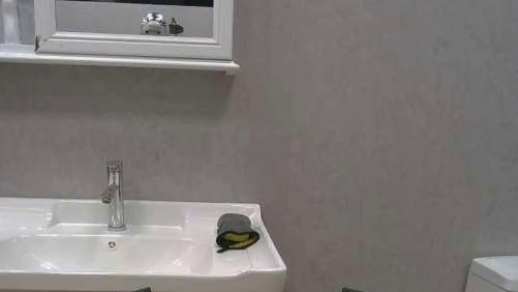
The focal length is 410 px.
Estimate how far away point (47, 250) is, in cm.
103.9
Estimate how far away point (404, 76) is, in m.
1.115
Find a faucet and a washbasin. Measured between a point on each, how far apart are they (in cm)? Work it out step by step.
Faucet: pixel (112, 197), depth: about 98.2 cm
Washbasin: pixel (12, 243), depth: about 100.5 cm
Difference across the image: about 28.1 cm
Depth difference = 100.5 - 98.2 = 2.3 cm
Straight-line distance = sqrt(difference across the image^2 + depth difference^2) = sqrt(28.1^2 + 2.3^2) = 28.2 cm
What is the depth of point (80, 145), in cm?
111.8
